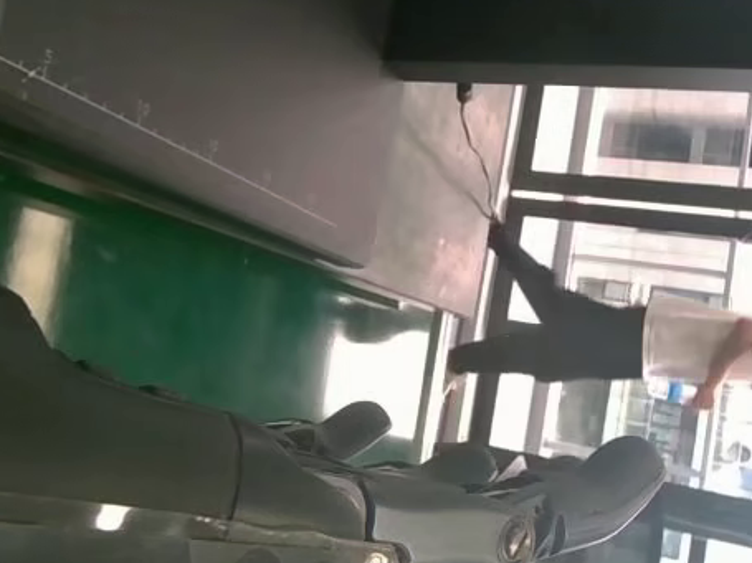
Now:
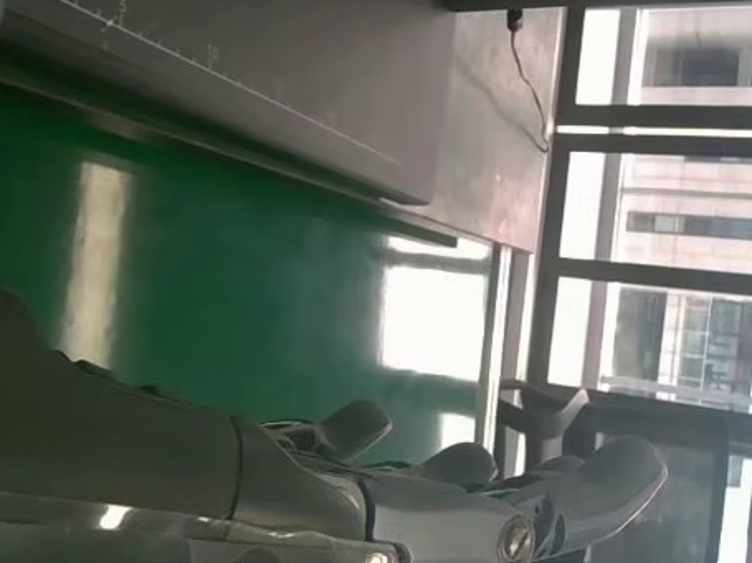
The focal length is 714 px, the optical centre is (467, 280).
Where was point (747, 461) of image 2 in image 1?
[684, 534]
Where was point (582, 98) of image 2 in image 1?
[538, 164]
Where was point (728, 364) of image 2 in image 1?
[671, 433]
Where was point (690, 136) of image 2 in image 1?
[640, 209]
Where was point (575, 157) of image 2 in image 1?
[529, 222]
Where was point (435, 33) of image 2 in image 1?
[382, 100]
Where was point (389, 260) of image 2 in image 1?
[326, 318]
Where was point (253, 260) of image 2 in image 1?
[179, 314]
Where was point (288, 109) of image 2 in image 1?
[221, 168]
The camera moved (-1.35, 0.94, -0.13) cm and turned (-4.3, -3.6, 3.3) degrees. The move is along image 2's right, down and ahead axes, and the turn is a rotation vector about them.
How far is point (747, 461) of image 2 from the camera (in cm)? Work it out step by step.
Match in image 1: (684, 534)
Lens distortion: small
With the camera's turn undone = (684, 534) rotated by (4.3, 3.6, -3.3) degrees = (741, 466)
Shift in x = 741 - 747 = -6 px, too small to triangulate
Depth ≈ 152.6 cm
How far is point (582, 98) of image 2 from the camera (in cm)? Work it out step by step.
Match in image 1: (538, 164)
Lens distortion: small
With the camera's turn undone = (538, 164) rotated by (4.3, 3.6, -3.3) degrees = (577, 102)
Shift in x = 577 - 582 = -5 px, too small to triangulate
Depth ≈ 170.7 cm
